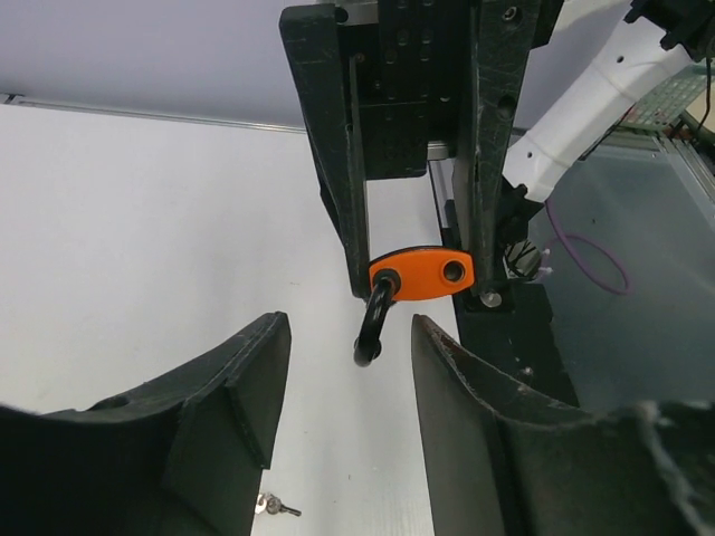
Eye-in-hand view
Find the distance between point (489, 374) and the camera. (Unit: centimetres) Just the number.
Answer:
9.1
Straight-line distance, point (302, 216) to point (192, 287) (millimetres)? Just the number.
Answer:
183
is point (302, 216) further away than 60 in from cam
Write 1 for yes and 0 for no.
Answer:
0
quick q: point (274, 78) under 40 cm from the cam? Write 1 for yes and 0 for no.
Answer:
0
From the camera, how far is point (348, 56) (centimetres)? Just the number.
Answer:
18.5
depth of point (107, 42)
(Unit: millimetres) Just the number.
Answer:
652
